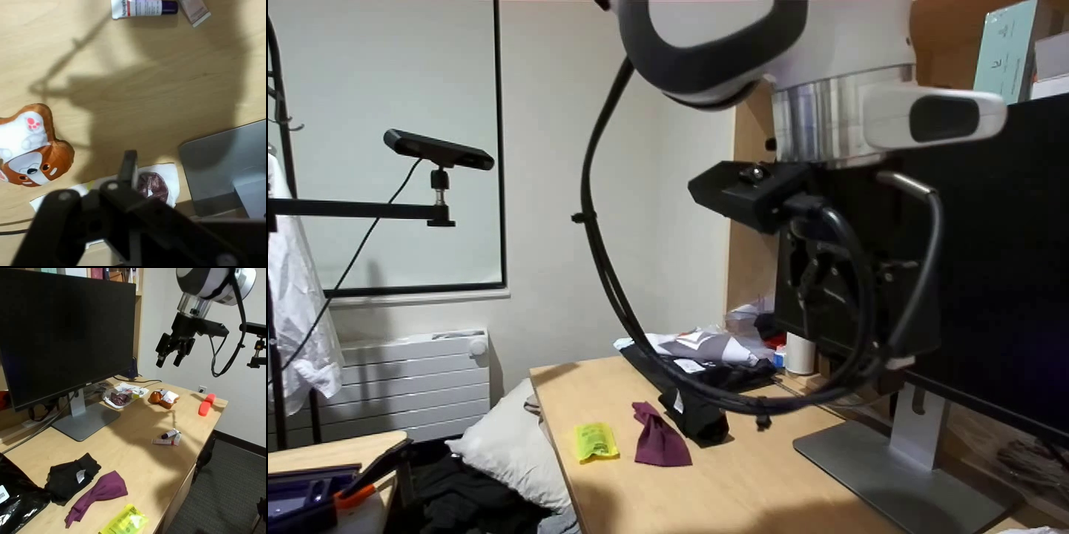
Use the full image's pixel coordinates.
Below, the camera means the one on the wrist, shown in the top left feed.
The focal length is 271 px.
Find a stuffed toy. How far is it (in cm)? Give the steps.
Pixel: (25, 147)
Edges: (6, 117), (45, 183)
Size in pixels = √((45 - 6)² + (183 - 117)²) = 77 px
True size ≈ 11.3 cm
Distance = focal length × true size / size in pixels = 271 × 11.3 / 77 = 39.8 cm
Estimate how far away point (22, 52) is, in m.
0.36
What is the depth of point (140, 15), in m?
0.34
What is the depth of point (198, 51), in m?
0.40
